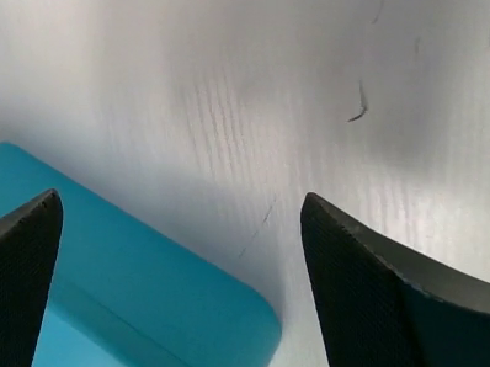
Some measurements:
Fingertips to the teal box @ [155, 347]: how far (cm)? ~5.9cm
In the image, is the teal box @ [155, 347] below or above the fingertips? below
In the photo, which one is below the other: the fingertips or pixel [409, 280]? pixel [409, 280]
